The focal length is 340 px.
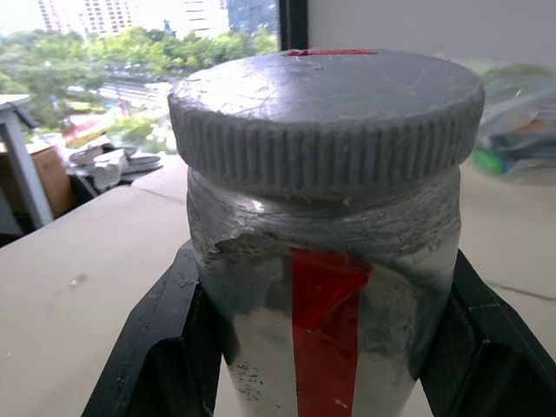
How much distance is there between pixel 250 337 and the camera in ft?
0.212

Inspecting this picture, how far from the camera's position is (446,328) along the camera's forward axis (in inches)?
2.58

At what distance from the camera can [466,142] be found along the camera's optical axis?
0.053 meters

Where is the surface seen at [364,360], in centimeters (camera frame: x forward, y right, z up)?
(6.2, 1.6, -2.8)

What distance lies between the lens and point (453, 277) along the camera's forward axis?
2.63 inches

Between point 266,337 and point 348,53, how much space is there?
0.062m

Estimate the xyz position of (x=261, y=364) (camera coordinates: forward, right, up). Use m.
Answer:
(0.068, -0.003, -0.031)

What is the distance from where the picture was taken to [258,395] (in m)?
0.075

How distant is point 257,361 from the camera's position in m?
0.068

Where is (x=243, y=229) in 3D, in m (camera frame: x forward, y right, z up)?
(0.055, -0.005, -0.003)

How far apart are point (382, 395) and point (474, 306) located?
0.086 ft

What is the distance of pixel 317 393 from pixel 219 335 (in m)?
0.023

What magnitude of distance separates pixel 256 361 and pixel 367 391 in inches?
0.89

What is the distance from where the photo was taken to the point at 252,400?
7.8 centimetres

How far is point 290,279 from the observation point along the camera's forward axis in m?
0.056

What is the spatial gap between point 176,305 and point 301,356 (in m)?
0.025

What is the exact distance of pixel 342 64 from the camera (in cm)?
6.7

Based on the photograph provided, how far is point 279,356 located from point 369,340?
0.056ft
